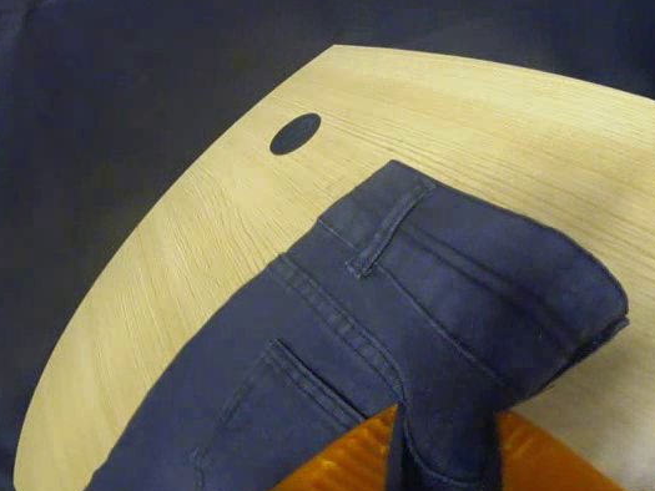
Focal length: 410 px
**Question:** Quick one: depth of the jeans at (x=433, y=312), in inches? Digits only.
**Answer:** 7

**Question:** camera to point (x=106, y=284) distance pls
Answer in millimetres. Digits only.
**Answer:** 450

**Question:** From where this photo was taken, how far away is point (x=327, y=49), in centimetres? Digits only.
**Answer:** 48

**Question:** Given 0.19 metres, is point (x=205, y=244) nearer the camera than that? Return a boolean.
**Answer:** False

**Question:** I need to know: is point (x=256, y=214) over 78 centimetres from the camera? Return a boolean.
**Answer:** False

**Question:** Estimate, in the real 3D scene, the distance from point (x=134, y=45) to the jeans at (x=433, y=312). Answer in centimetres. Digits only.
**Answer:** 42

